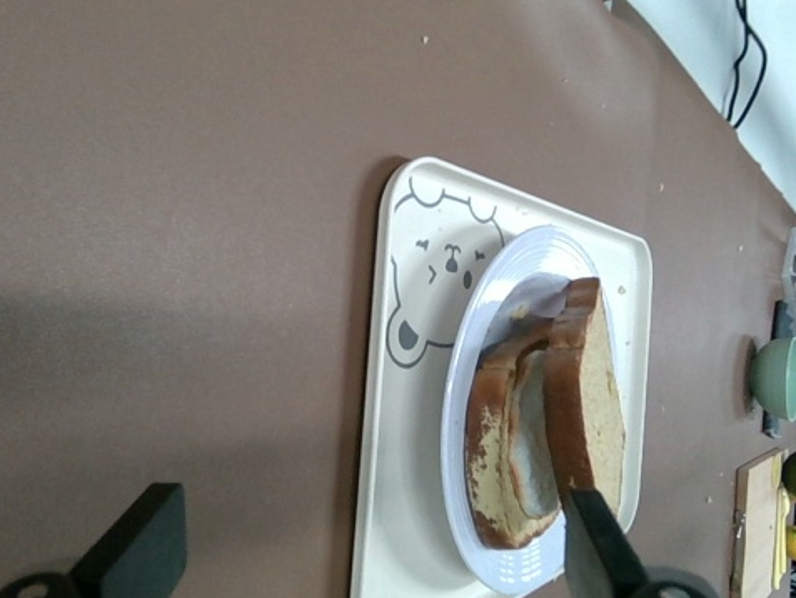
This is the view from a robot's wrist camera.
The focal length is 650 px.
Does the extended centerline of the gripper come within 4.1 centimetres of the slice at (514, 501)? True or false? false
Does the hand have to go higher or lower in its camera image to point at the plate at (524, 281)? up
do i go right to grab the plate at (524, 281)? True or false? true
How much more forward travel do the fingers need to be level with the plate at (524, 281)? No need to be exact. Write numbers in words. twenty-three centimetres
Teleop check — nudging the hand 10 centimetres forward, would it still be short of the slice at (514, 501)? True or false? true
